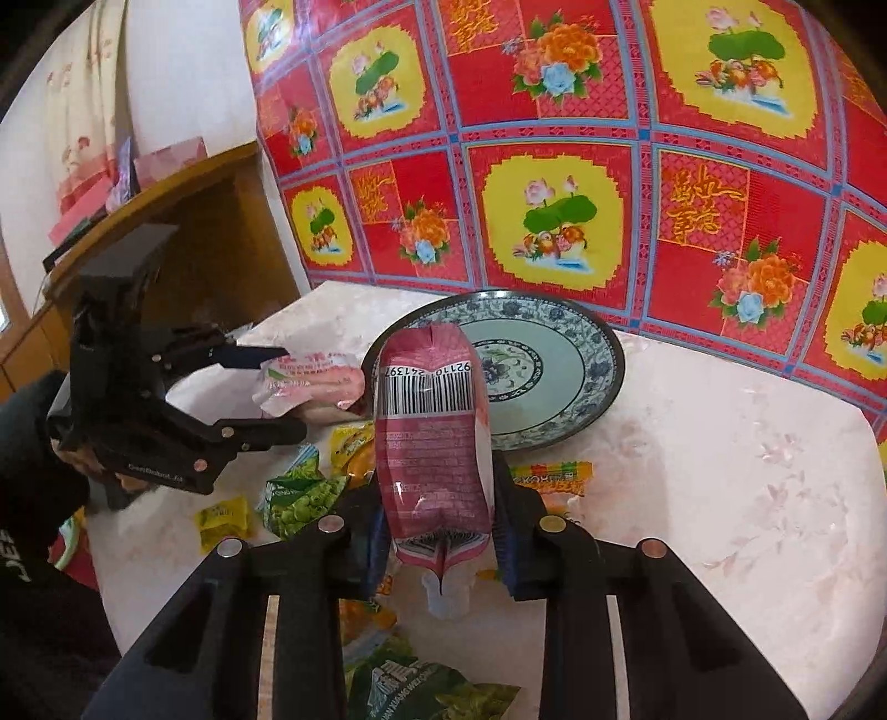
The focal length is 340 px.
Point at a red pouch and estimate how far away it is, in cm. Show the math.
Location: (432, 406)
Opposite edges: (377, 454), (490, 448)
Apparent size = √((490 − 377)² + (454 − 448)²) = 113 px
Actual size ≈ 3.0 cm
Distance = focal length × actual size ÷ apparent size = 340 × 3.0 ÷ 113 = 9.0 cm
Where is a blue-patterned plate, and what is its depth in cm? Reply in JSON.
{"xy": [552, 361], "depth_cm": 22.5}
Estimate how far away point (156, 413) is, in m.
0.131
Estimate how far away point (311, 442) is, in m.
0.205
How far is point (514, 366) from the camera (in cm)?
22.9
